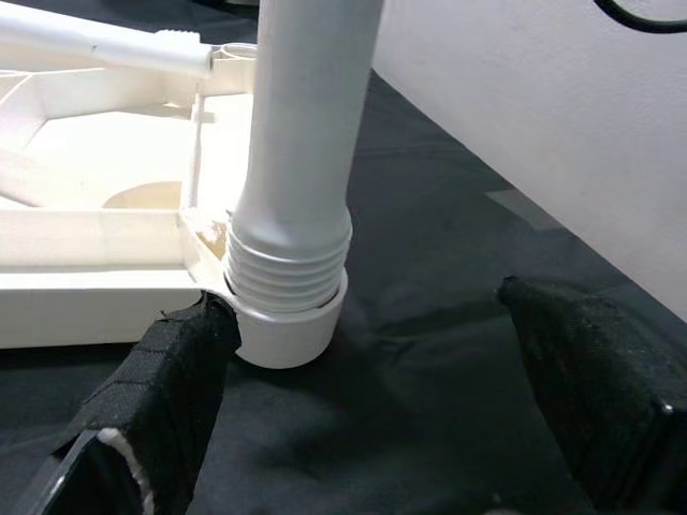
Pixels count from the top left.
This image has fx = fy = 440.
[INFO] the point at (409, 269) camera range: 244mm.
[INFO] point-to-point distance the point at (99, 188)–the point at (180, 397): 160mm.
[INFO] the point at (158, 353) z-depth: 72mm.
[INFO] the point at (542, 393) depth value: 85mm.
